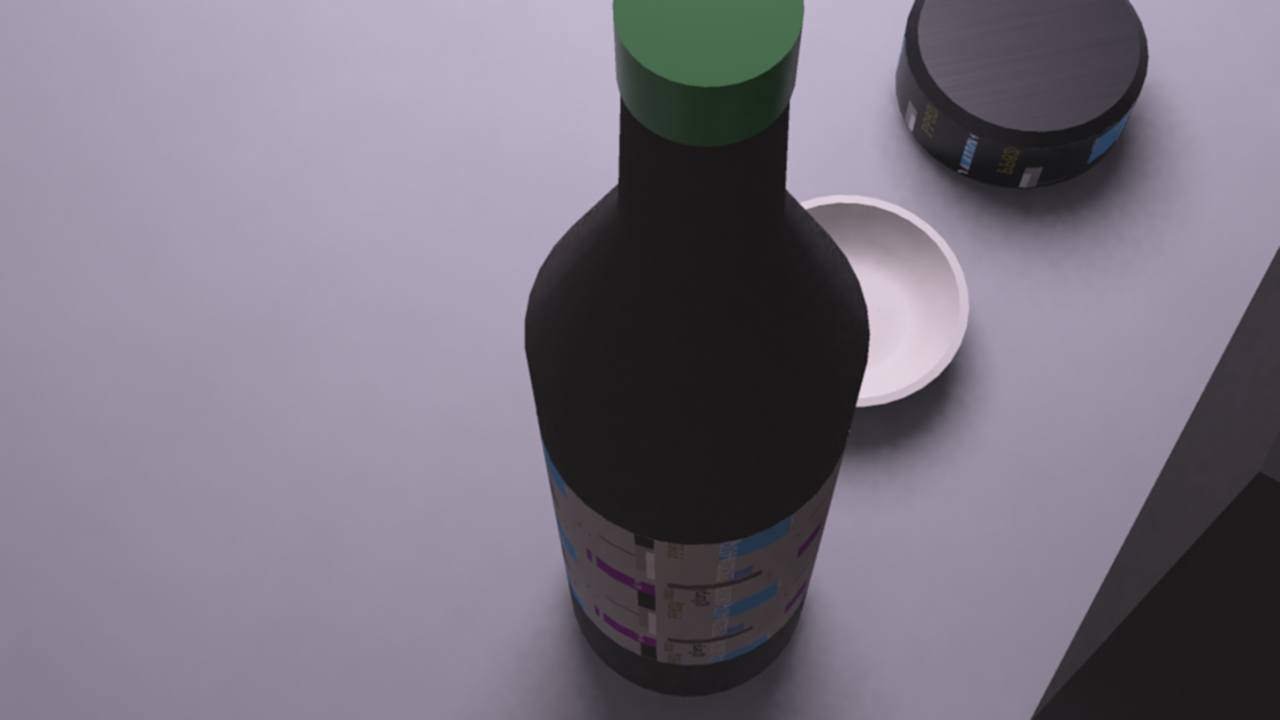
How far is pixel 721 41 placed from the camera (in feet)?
0.834

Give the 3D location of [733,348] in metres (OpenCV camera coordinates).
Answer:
(0.018, -0.002, 0.320)

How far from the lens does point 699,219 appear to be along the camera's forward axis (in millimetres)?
288

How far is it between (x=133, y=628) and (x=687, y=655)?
7.28 inches

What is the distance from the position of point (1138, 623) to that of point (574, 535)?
0.140 metres

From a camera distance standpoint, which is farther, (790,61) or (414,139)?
(414,139)

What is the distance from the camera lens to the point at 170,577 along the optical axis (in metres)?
0.533

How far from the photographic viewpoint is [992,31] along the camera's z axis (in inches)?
22.66

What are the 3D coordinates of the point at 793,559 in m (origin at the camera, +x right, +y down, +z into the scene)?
(0.039, 0.051, 0.420)

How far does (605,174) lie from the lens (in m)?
0.594

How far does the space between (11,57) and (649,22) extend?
17.30 inches

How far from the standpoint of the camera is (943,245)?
1.834 feet

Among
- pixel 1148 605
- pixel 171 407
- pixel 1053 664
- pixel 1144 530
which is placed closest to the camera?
pixel 1148 605

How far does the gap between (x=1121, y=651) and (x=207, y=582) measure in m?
0.286

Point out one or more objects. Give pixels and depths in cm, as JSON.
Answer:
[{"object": "can", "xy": [1020, 85], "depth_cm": 56.6}]

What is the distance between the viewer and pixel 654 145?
272mm

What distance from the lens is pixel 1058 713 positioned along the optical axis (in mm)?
484

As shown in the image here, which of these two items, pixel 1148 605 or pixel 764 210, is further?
pixel 1148 605
